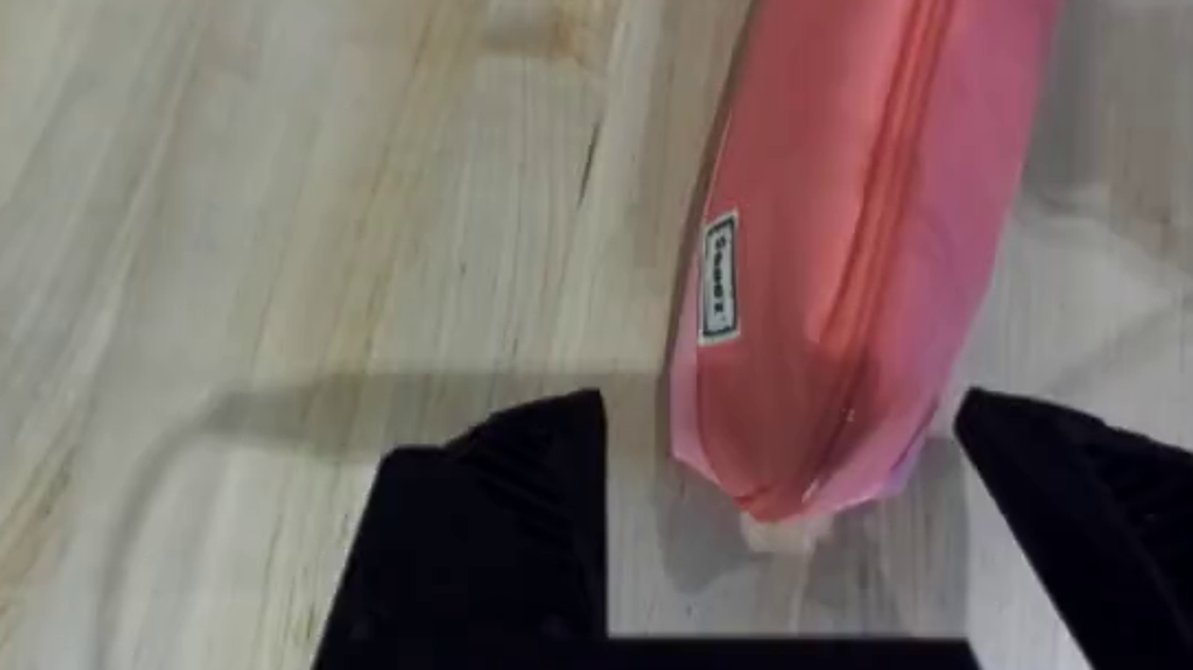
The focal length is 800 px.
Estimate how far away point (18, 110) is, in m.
0.264
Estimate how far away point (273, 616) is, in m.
0.245
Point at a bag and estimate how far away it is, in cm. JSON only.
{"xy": [871, 214], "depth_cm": 18.7}
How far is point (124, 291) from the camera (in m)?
0.257
